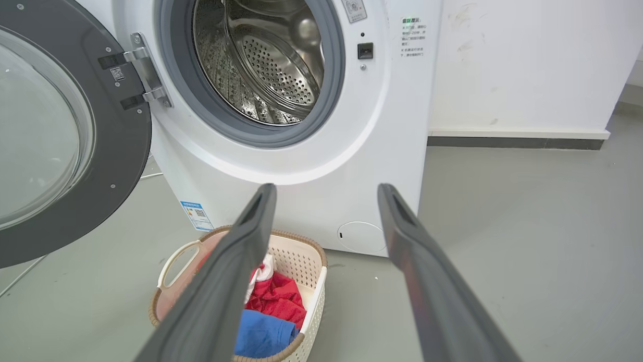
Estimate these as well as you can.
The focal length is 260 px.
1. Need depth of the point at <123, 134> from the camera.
47 cm
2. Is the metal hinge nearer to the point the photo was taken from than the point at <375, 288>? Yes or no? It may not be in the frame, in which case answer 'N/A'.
Yes
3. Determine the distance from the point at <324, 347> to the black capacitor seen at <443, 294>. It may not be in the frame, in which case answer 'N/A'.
N/A
